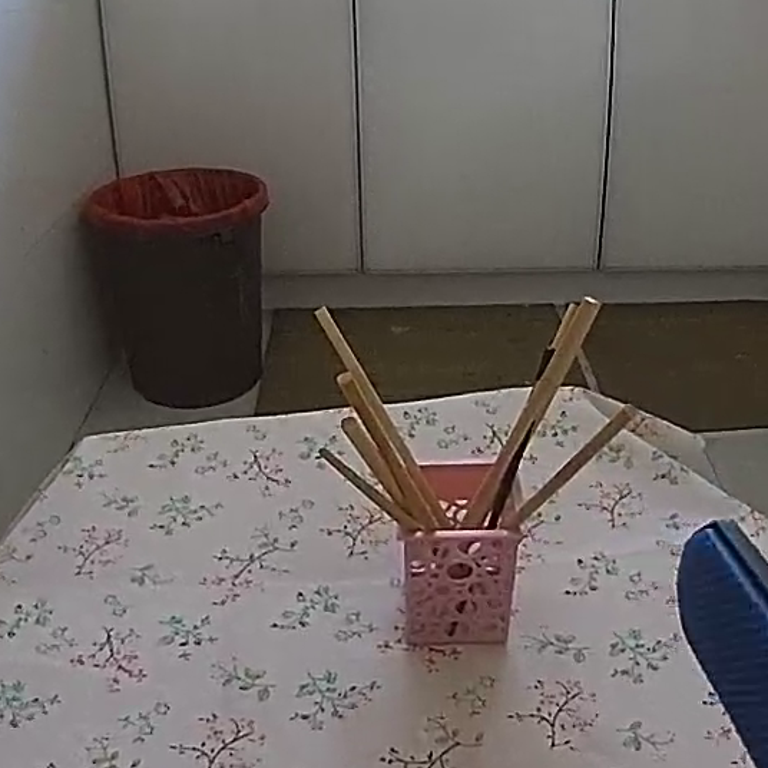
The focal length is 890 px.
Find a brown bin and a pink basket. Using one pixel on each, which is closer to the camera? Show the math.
Brown bin: pixel (178, 235), depth ≈ 114.8 cm
Pink basket: pixel (456, 570), depth ≈ 51.1 cm
Depths: 51.1 < 114.8
Closer to the camera: pink basket
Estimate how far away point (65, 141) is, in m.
1.192
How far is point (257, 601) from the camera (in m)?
0.582
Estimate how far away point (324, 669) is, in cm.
52.1
